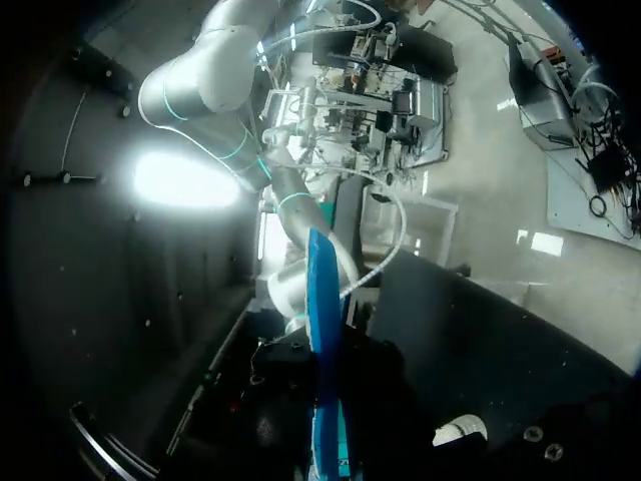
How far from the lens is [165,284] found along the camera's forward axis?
2577mm

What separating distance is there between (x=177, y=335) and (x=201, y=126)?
3840mm

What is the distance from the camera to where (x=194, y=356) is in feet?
10.058

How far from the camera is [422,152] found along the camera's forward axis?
63.96 inches

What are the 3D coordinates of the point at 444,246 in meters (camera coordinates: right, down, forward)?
(0.843, -0.008, 1.358)

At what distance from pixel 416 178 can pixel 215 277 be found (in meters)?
4.303

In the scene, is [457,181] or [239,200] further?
[239,200]

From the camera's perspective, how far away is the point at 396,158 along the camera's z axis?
2.289 metres

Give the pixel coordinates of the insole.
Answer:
(323, 331)

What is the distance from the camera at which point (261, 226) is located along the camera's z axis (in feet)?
18.512

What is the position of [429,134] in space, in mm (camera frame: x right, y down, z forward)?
(879, -964, 1480)

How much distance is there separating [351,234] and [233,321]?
4.785m

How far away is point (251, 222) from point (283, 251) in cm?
120.9

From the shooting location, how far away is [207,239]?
3.826 meters

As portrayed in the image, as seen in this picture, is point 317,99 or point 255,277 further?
point 255,277

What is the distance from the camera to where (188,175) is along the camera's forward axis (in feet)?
7.515

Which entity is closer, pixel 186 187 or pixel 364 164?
pixel 186 187

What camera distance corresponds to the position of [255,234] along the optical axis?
5.506 meters
